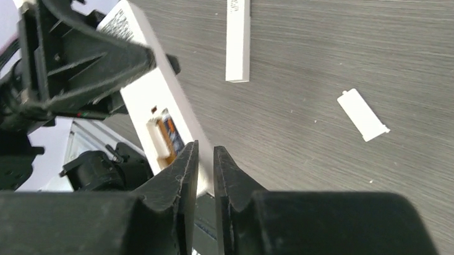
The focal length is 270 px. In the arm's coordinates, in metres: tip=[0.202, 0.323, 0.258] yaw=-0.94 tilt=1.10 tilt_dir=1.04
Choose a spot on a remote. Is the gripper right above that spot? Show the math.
Remote: pixel (154, 92)
Going straight down, the gripper lands at: (325, 145)
Gap right in the picture ~ -0.039 m
Gap up in the picture ~ 0.037 m
Picture right, in the arm's axes = (cos(yaw), sin(yaw)) = (cos(-0.94), sin(-0.94)) = (0.590, -0.808)
Picture up, in the arm's axes = (-sin(yaw), cos(yaw)) = (0.808, 0.590)
Move = gap right * picture right + gap up * picture up = -0.039 * (0.590, -0.808) + 0.037 * (0.808, 0.590) = (0.007, 0.053) m
New position = tip + move = (0.202, 0.323) + (0.007, 0.053) = (0.209, 0.376) m
Distance to move = sqrt(0.007**2 + 0.053**2) = 0.053 m
Lined up (within 0.02 m)? 0.053 >= 0.02, so no
